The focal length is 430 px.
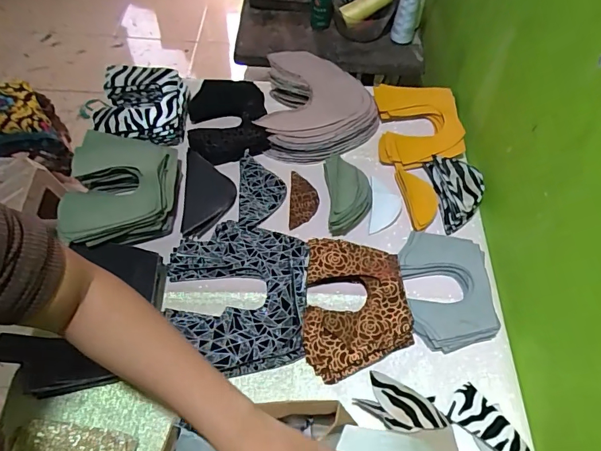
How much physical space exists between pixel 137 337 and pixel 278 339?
0.633 feet

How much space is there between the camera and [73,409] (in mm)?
493

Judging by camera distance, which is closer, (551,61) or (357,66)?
(551,61)

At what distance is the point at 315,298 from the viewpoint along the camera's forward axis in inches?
22.69

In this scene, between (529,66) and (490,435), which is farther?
(529,66)

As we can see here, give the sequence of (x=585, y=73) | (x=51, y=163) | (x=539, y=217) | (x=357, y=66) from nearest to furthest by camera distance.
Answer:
(x=585, y=73) → (x=539, y=217) → (x=357, y=66) → (x=51, y=163)

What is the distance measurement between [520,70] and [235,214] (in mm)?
456

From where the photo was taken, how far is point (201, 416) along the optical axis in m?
0.358

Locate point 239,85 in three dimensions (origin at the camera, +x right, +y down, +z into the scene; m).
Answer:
(-0.108, -0.249, 0.760)

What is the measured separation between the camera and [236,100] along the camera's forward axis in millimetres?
740

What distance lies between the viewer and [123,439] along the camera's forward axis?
479 mm

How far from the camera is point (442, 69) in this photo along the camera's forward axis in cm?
90.4

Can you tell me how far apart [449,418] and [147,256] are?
432 millimetres

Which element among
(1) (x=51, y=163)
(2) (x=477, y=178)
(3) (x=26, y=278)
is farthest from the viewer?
(1) (x=51, y=163)

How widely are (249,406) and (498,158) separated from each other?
0.482 m

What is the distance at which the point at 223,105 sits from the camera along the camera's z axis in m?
0.748

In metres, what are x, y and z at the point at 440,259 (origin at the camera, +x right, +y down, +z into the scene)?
(0.195, 0.047, 0.595)

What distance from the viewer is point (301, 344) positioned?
1.733 feet

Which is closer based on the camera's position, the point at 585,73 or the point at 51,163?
the point at 585,73

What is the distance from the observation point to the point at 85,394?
1.658ft

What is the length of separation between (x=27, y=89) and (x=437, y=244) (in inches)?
55.74

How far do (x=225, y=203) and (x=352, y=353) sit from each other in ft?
0.907

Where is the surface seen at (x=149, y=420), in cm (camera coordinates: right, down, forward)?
(-17.6, 22.7, 49.7)
